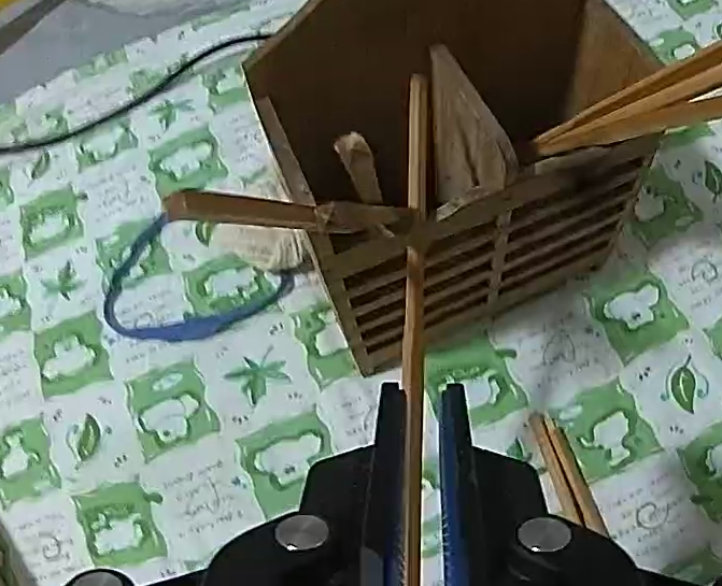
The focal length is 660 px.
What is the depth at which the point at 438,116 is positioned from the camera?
24.4cm

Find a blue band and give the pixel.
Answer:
(195,298)

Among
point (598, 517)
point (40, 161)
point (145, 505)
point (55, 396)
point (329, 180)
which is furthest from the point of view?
point (40, 161)

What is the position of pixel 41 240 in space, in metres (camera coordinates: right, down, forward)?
(-0.197, -0.029, 0.374)

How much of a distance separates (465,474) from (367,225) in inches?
5.14

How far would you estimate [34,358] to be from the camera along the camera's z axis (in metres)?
0.34

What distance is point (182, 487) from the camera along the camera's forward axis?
1.000 feet

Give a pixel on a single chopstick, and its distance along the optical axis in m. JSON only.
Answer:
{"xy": [415, 260], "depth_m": 0.235}

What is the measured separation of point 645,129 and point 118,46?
1.274 feet

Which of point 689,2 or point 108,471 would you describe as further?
point 689,2

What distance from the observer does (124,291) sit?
0.35 m

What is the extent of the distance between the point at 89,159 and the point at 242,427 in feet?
0.67

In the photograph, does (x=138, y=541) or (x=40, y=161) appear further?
(x=40, y=161)

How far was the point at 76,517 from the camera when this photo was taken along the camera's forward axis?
0.993ft

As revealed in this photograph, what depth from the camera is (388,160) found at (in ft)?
0.86

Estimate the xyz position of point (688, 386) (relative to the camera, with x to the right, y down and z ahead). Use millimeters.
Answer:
(161, 49, 298)

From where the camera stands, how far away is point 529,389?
1.017 feet

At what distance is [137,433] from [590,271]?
24.8 cm

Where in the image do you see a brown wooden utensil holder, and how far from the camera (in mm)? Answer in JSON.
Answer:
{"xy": [475, 174], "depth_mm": 235}

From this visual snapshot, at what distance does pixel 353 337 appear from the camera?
27.9cm
